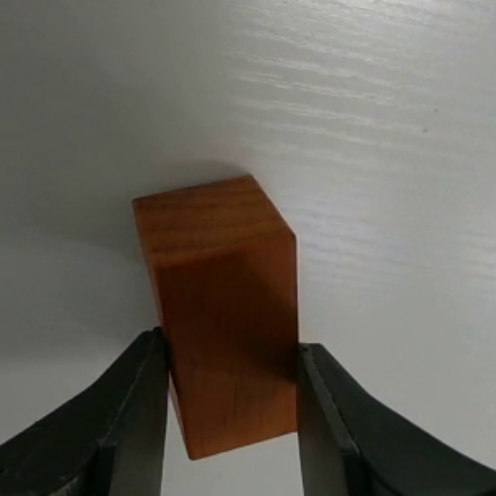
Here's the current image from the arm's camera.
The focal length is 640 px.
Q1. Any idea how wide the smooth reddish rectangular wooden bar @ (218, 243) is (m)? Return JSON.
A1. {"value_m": 0.029}

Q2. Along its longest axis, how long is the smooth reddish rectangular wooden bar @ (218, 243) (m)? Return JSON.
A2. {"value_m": 0.063}

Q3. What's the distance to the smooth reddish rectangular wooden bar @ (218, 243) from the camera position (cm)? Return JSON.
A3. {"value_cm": 12.8}

